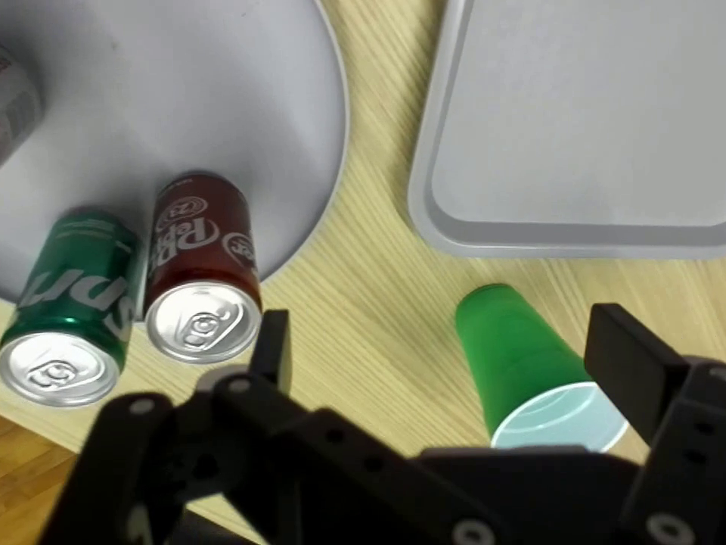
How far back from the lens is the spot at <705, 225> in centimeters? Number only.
42.8
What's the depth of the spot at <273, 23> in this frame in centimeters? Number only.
28.0
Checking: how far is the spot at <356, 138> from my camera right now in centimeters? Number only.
33.3
